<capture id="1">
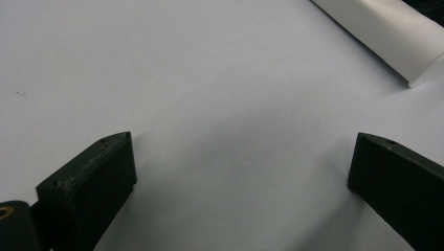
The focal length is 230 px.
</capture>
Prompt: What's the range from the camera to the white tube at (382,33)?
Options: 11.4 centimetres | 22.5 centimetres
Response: 11.4 centimetres

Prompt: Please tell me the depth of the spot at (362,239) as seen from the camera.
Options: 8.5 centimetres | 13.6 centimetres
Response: 8.5 centimetres

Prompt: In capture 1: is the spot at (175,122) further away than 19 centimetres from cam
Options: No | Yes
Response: No

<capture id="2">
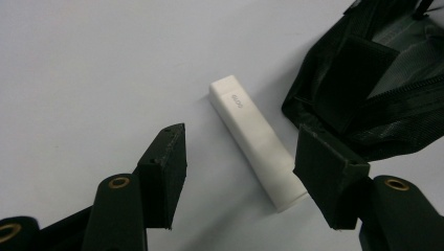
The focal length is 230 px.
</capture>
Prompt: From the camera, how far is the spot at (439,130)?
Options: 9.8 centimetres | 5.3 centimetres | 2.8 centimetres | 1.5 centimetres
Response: 9.8 centimetres

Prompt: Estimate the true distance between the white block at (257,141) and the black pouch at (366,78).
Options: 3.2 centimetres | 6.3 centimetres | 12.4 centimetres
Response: 6.3 centimetres

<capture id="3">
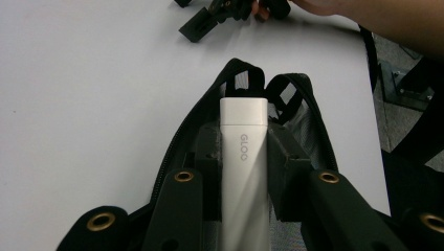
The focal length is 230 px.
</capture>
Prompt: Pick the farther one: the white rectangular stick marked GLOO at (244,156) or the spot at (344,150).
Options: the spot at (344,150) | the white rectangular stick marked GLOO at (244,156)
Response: the spot at (344,150)

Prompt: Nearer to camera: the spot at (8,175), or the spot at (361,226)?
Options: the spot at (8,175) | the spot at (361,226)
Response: the spot at (361,226)

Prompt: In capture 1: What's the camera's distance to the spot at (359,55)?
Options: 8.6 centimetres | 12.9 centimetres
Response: 12.9 centimetres

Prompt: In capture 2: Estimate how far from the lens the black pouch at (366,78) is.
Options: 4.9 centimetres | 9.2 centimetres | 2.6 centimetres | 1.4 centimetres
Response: 9.2 centimetres

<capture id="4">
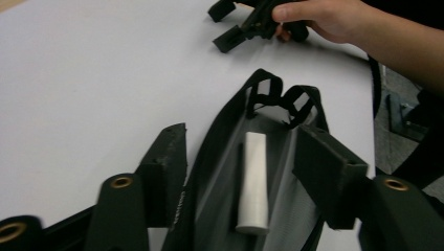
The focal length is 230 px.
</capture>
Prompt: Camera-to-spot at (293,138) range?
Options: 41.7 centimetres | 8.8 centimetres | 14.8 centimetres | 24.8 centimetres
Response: 24.8 centimetres

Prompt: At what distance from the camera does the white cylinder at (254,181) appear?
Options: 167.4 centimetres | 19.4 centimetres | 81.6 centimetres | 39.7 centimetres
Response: 19.4 centimetres

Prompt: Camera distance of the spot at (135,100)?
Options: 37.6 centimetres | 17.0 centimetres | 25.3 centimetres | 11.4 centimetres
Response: 25.3 centimetres

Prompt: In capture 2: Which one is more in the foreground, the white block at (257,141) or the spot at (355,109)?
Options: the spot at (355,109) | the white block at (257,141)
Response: the spot at (355,109)

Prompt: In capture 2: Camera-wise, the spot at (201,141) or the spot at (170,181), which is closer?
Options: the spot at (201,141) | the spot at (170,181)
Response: the spot at (170,181)

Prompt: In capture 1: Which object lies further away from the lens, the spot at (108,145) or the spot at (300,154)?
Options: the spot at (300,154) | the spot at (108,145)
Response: the spot at (300,154)

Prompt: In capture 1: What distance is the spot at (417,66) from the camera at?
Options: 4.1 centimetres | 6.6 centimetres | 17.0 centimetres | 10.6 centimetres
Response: 10.6 centimetres

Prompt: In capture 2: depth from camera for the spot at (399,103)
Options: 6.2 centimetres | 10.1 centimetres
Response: 10.1 centimetres

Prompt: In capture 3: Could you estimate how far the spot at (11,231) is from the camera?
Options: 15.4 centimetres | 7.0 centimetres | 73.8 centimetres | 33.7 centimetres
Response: 15.4 centimetres

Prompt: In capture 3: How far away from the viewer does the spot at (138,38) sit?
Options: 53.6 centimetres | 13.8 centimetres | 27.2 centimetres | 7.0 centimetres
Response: 27.2 centimetres

